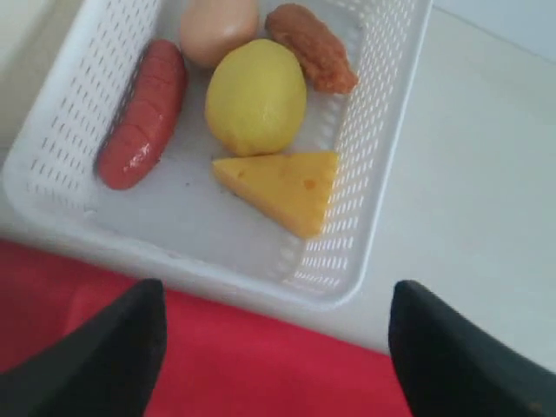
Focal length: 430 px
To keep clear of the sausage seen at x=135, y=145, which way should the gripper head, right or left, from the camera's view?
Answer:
right
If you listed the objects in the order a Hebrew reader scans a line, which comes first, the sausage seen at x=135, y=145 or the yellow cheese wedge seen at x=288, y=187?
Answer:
the yellow cheese wedge
